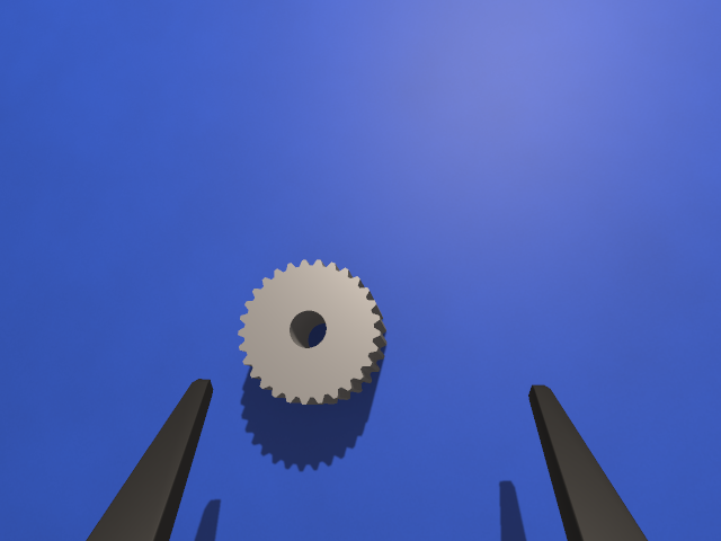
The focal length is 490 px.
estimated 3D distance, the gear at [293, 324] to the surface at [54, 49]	17.5cm.
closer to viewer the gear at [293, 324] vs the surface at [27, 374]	The gear at [293, 324].
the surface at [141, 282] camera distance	18.2cm.
